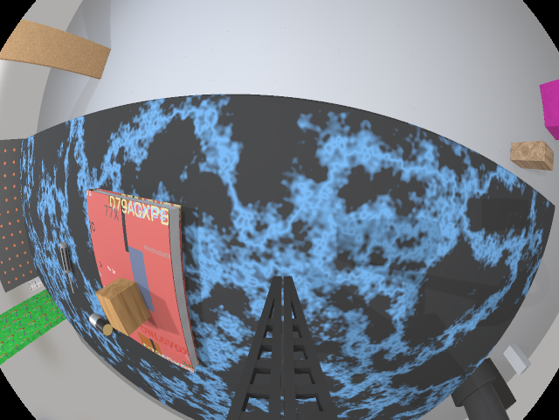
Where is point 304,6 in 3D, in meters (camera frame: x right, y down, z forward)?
(0.125, -1.018, 0.625)

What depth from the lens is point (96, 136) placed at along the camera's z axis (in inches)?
5.90

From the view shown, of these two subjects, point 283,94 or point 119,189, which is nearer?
point 119,189

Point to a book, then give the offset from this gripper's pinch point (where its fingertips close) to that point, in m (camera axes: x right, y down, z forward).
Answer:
(147, 262), offset (-0.115, 0.012, 0.048)

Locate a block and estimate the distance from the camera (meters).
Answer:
(123, 305), 0.128 meters

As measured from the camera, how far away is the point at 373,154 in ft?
0.361

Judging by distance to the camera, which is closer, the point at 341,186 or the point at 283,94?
the point at 341,186

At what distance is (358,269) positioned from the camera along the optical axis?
0.125 m

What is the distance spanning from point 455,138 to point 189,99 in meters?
1.052

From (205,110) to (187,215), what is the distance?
0.079 metres

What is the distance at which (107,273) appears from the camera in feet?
0.532

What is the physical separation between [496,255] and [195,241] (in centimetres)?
26.5

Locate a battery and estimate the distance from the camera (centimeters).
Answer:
[100,325], 20.4 centimeters

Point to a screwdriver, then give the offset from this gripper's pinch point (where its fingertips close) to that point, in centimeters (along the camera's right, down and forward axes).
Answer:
(65, 259), offset (-39.1, 5.6, 11.2)

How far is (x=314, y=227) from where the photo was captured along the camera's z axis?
12.5cm

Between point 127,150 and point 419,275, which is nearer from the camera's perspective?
point 419,275

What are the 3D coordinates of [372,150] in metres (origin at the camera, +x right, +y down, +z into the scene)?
(0.057, -0.036, 0.110)

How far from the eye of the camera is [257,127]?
12.0cm

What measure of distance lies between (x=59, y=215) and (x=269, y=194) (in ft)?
1.315

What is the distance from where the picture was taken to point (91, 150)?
15.5 cm

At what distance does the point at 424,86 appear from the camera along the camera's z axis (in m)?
0.616
